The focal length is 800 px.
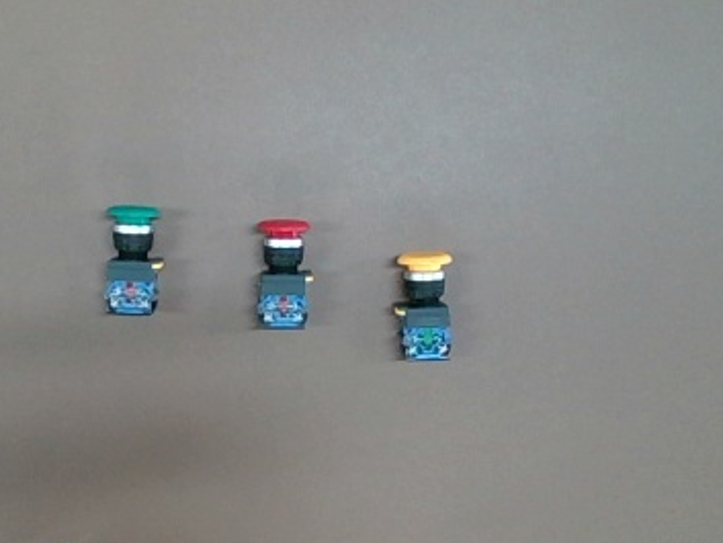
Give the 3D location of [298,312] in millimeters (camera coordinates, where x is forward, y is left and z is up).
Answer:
(578, 47, -30)

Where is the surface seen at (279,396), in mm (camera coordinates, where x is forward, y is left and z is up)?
(606, 64, -97)

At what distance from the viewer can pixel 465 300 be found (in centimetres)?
61.5

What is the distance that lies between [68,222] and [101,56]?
12.3cm

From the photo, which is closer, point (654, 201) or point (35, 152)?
point (35, 152)

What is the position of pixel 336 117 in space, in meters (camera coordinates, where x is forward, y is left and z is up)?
(0.593, 0.020, 0.111)

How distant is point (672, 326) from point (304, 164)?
1.009 feet

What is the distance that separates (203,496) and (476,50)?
15.51 inches

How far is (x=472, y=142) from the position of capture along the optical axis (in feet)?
1.99

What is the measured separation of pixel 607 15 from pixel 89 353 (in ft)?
1.49

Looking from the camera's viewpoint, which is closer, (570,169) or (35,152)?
(35,152)

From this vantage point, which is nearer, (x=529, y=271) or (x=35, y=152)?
(x=35, y=152)

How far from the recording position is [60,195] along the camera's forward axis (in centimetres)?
57.5

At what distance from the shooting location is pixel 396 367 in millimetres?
614

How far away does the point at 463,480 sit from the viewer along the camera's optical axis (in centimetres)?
62.7

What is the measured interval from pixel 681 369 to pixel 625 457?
0.08m

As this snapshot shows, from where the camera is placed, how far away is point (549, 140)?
612 millimetres

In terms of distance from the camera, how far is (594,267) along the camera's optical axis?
623 mm

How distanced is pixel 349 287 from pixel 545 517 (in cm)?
24.3

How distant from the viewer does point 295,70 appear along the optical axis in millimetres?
587

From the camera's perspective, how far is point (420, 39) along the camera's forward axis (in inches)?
23.41
